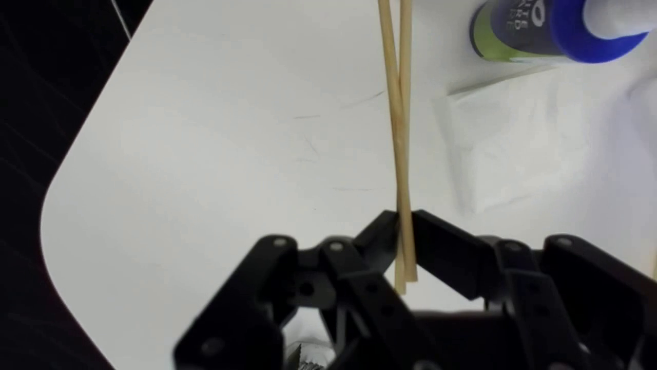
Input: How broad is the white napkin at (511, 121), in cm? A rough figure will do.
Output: 12 cm
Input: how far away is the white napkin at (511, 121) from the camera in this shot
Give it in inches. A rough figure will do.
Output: 13 in
